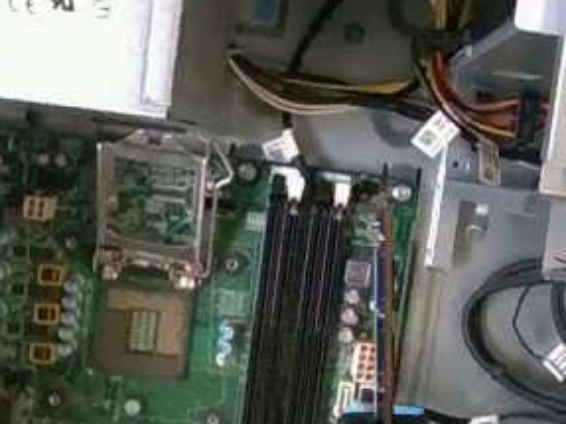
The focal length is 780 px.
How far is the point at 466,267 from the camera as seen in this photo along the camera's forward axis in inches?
14.78

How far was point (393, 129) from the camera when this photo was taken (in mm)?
368

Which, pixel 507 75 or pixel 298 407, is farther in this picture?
pixel 298 407

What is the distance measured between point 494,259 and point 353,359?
8.5cm

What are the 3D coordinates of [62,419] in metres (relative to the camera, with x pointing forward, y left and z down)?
(0.372, 0.104, 0.098)

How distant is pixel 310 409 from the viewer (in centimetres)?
36.2

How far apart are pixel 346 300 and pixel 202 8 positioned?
155mm

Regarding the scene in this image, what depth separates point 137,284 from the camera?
0.365 meters

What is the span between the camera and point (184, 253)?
14.09 inches

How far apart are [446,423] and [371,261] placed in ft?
0.285

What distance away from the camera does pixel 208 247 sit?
0.357 m

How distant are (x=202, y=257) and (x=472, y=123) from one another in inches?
5.32

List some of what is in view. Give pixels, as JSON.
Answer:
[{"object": "ram", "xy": [387, 336]}]

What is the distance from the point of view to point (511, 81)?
1.032 feet

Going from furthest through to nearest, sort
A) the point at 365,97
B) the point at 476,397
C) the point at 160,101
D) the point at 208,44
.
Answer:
1. the point at 476,397
2. the point at 365,97
3. the point at 208,44
4. the point at 160,101

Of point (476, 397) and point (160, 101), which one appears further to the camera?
point (476, 397)

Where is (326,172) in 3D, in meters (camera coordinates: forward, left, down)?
(0.359, -0.020, -0.018)

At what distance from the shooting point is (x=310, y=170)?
359 millimetres
